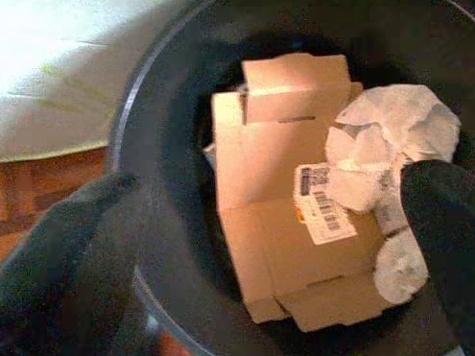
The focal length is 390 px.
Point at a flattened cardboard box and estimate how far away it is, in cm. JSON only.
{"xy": [267, 204], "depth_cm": 41.8}
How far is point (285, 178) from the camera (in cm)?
41.6
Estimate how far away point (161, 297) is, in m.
0.264
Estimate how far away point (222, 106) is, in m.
0.369
